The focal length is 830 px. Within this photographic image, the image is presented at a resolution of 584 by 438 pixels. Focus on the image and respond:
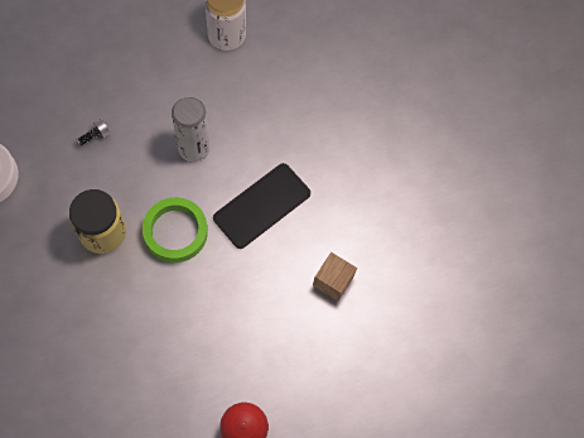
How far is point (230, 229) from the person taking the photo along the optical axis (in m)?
1.339

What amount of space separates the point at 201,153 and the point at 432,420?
1.817 ft

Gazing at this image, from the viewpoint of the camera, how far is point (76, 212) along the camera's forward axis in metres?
1.241

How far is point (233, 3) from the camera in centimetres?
136.1

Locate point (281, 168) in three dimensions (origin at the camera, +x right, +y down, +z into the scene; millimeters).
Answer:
(-17, -83, 1380)

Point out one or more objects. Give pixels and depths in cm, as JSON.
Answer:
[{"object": "can", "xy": [191, 129], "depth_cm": 126.9}, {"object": "cube", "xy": [334, 275], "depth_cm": 127.9}, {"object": "phone", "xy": [261, 206], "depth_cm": 135.5}, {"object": "jar", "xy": [97, 221], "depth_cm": 123.7}]

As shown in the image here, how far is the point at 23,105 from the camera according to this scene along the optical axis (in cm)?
140.8

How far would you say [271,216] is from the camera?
53.15 inches

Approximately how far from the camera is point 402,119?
1.432m

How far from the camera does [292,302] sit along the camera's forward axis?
51.58 inches

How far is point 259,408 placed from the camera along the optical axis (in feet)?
3.959

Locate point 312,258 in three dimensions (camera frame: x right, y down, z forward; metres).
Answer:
(0.032, 0.063, 1.337)
